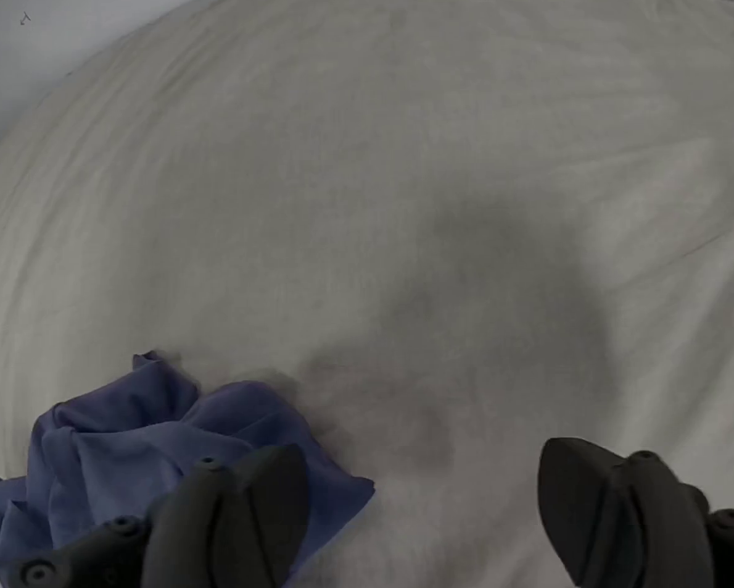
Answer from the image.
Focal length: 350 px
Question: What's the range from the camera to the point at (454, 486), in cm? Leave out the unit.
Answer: 12.0

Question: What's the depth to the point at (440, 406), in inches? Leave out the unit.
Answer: 5.2

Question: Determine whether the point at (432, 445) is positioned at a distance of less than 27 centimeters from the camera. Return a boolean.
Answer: True

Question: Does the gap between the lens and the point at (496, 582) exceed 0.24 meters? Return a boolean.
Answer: False

